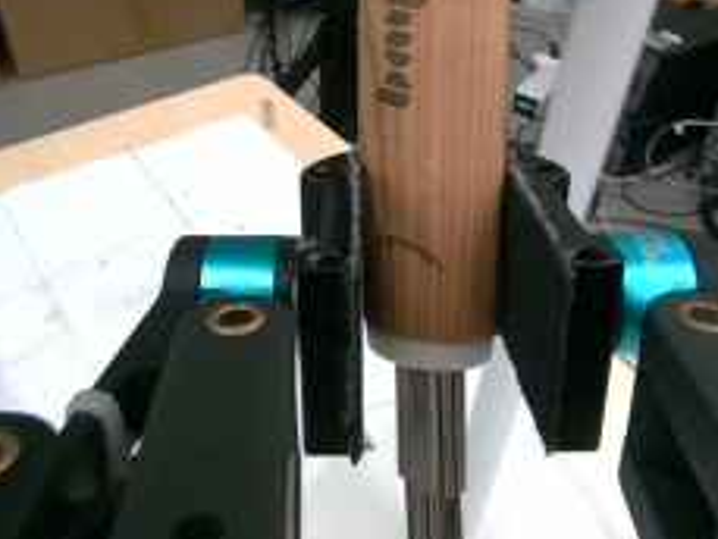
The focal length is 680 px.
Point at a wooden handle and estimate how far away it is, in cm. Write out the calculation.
Location: (434, 20)
Endpoints: (362, 76), (506, 76)
Size in pixels = 506 − 362 = 144 px
Actual size ≈ 2.0 cm
Depth = focal length × actual size ÷ size in pixels = 680 × 2.0 ÷ 144 = 9.4 cm
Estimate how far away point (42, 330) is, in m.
0.514
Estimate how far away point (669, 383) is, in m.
0.063
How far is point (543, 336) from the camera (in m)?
0.082
